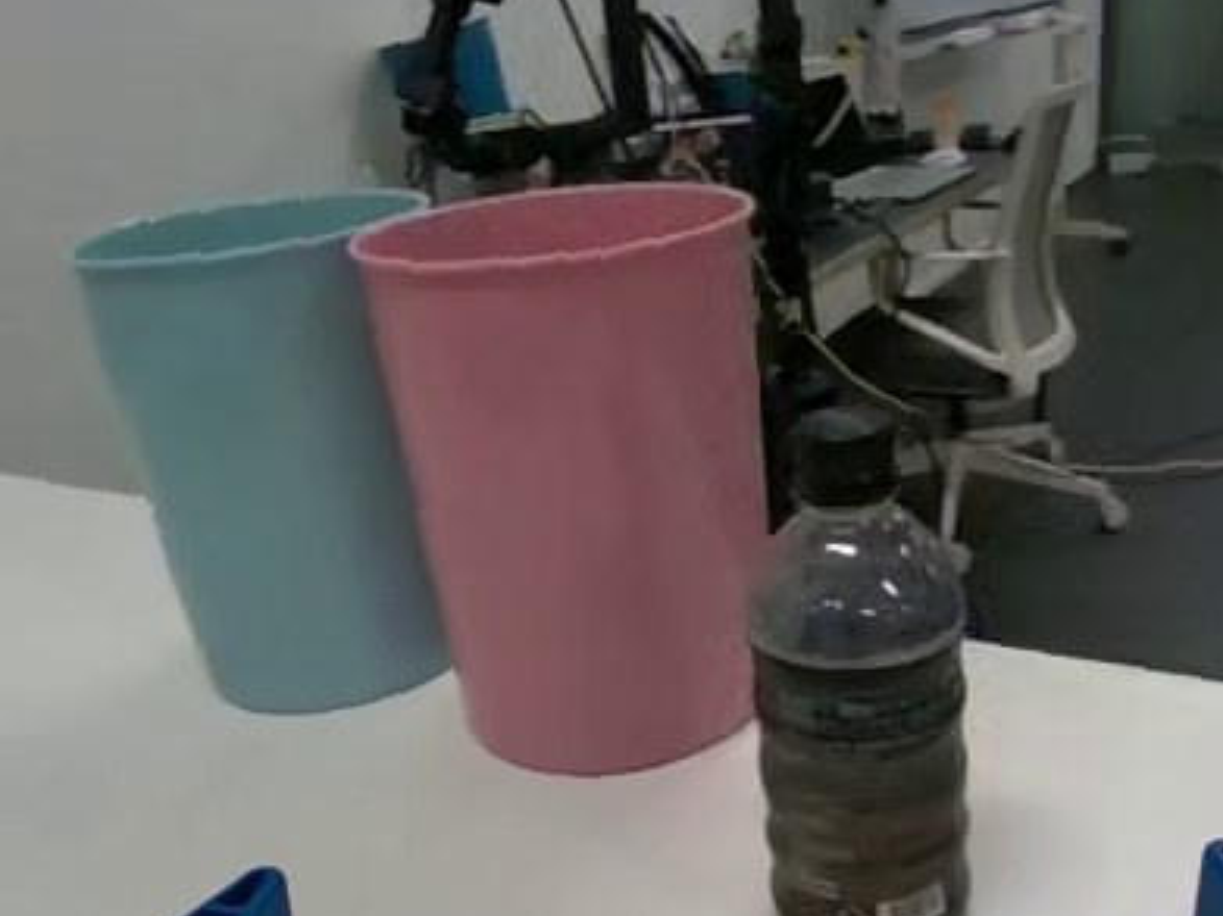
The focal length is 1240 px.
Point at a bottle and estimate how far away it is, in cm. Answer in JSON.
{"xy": [855, 698], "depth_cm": 36.1}
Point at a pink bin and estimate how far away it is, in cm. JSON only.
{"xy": [580, 458], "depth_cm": 46.0}
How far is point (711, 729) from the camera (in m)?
0.53
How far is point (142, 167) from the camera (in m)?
1.72
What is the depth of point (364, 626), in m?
0.58
